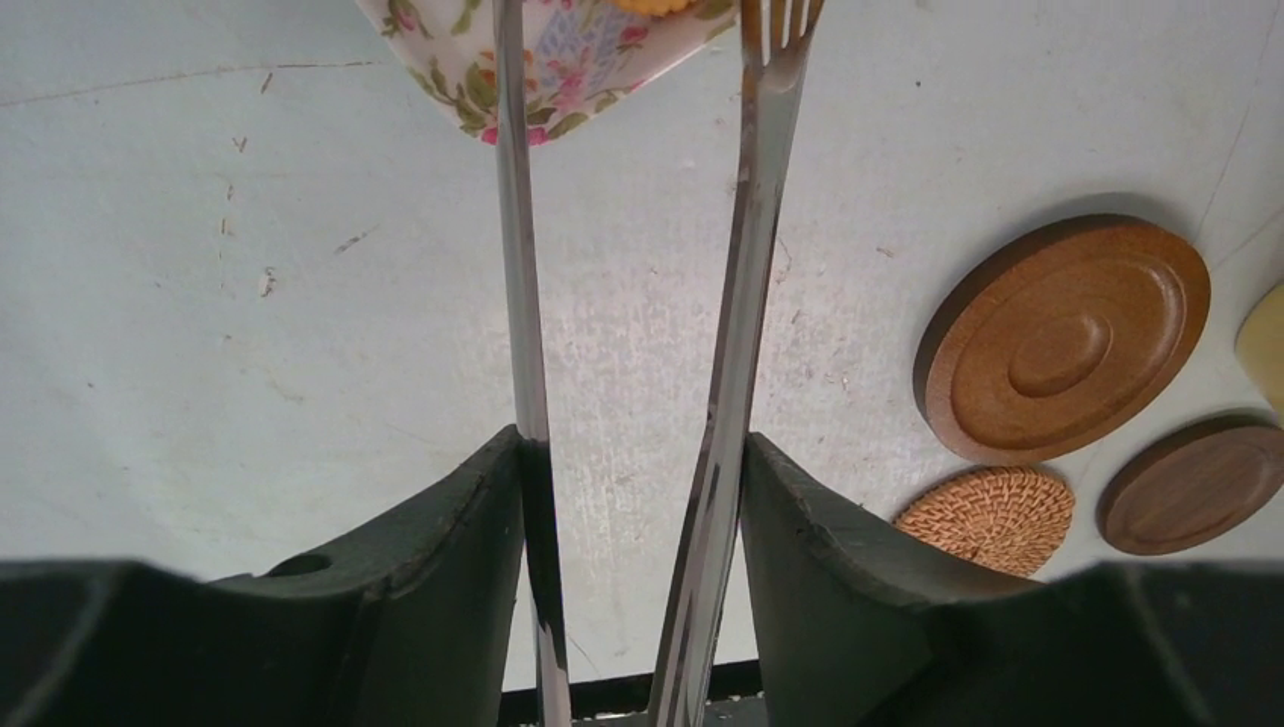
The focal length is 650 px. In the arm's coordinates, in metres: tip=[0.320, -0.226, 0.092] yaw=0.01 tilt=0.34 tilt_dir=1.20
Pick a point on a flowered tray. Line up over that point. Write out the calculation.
Flowered tray: pixel (600, 49)
Spot straight below the gripper: (606, 285)
Error right in the image ≈ 0.001 m
Error up in the image ≈ 0.073 m
Image right, in the arm's axes = (cos(yaw), sin(yaw)) = (cos(0.01), sin(0.01)) = (1.000, 0.010)
Image up, in the arm's axes = (-sin(yaw), cos(yaw)) = (-0.010, 1.000)
Move = error right × image right + error up × image up = 0.001 × (1.000, 0.010) + 0.073 × (-0.010, 1.000) = (0.000, 0.073) m
Goal = tip + move = (0.320, -0.226) + (0.000, 0.073) = (0.320, -0.153) m
Length of the move = √(0.000² + 0.073²) = 0.073 m
Already lined up (within 0.02 m)? 0.073 ≥ 0.02, so no
